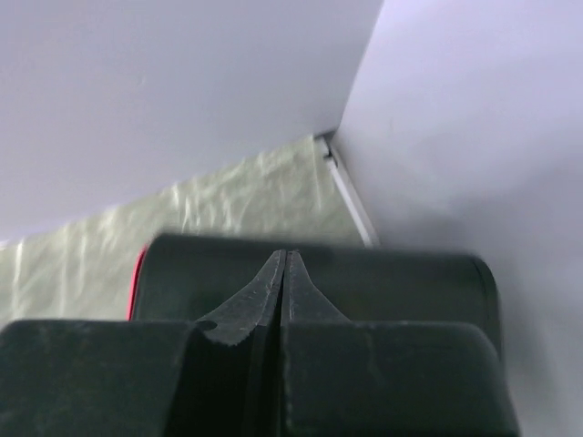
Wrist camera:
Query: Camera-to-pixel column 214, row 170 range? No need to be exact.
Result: Around 392 millimeters.
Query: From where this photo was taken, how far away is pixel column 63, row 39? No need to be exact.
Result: I'd estimate 195 millimeters.
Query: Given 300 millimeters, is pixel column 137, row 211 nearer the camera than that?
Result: nope
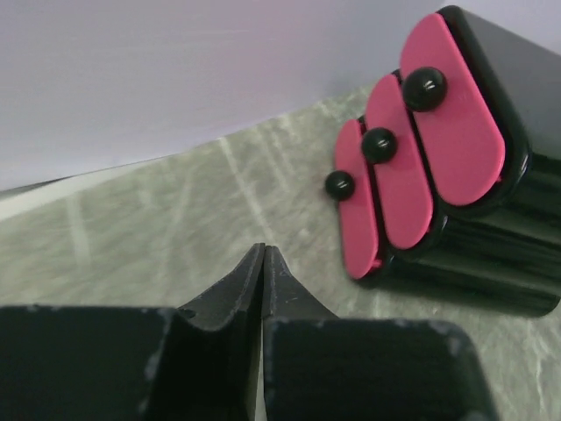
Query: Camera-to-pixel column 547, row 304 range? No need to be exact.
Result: Around 314 millimeters.
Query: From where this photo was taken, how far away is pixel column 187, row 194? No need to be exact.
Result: I'd estimate 306 millimeters.
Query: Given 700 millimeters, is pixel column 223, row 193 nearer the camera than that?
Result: yep
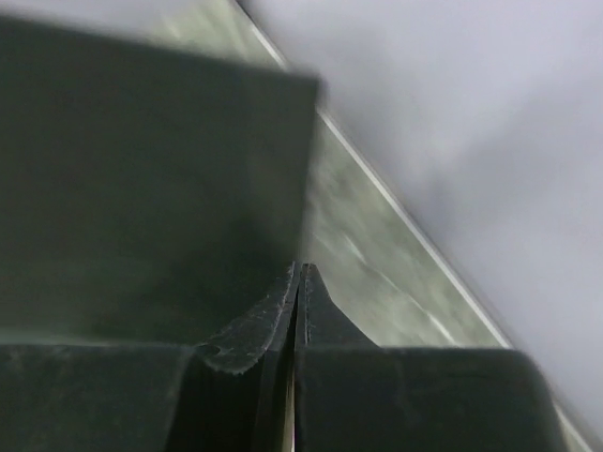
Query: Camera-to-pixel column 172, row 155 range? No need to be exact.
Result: Around 211 millimeters.
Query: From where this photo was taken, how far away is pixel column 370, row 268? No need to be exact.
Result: I'd estimate 404 millimeters.
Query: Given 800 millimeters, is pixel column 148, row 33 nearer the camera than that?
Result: yep
